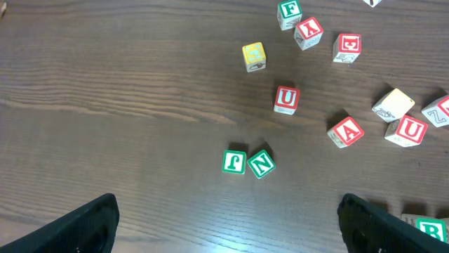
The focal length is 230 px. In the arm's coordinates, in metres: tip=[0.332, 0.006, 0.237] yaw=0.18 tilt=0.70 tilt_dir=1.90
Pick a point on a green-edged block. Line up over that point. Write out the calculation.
Green-edged block: pixel (261, 162)
Spot straight below the gripper: (245, 189)
Gap right in the image ≈ 0.023 m
Gap up in the image ≈ 0.036 m
Image right, in the arm's axes = (cos(yaw), sin(yaw)) = (cos(0.18), sin(0.18)) = (0.984, 0.179)
Image up, in the arm's axes = (-sin(yaw), cos(yaw)) = (-0.179, 0.984)
Move = gap right · image right + gap up · image up = 0.023 · (0.984, 0.179) + 0.036 · (-0.179, 0.984) = (0.016, 0.040) m
Goal = tip + move = (0.332, 0.006) + (0.016, 0.040) = (0.348, 0.046) m
Distance to move = √(0.016² + 0.040²) = 0.043 m
Lined up already (within 0.02 m)? 0.043 ≥ 0.02, so no
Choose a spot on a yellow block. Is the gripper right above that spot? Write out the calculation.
Yellow block: pixel (253, 50)
Spot straight below the gripper: (245, 189)
Gap right in the image ≈ 0.017 m
Gap up in the image ≈ 0.203 m
Image right, in the arm's axes = (cos(yaw), sin(yaw)) = (cos(0.18), sin(0.18)) = (0.984, 0.179)
Image up, in the arm's axes = (-sin(yaw), cos(yaw)) = (-0.179, 0.984)
Move = gap right · image right + gap up · image up = 0.017 · (0.984, 0.179) + 0.203 · (-0.179, 0.984) = (-0.020, 0.203) m
Goal = tip + move = (0.332, 0.006) + (-0.020, 0.203) = (0.312, 0.209) m
Distance to move = √((-0.020)² + 0.203²) = 0.204 m
Lined up (within 0.02 m)? 0.204 ≥ 0.02, so no
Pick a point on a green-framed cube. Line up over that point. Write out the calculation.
Green-framed cube: pixel (287, 11)
Spot straight below the gripper: (245, 189)
Gap right in the image ≈ 0.071 m
Gap up in the image ≈ 0.265 m
Image right, in the arm's axes = (cos(yaw), sin(yaw)) = (cos(0.18), sin(0.18)) = (0.984, 0.179)
Image up, in the arm's axes = (-sin(yaw), cos(yaw)) = (-0.179, 0.984)
Move = gap right · image right + gap up · image up = 0.071 · (0.984, 0.179) + 0.265 · (-0.179, 0.984) = (0.022, 0.273) m
Goal = tip + move = (0.332, 0.006) + (0.022, 0.273) = (0.354, 0.279) m
Distance to move = √(0.022² + 0.273²) = 0.274 m
Lined up already (within 0.02 m)? 0.274 ≥ 0.02, so no
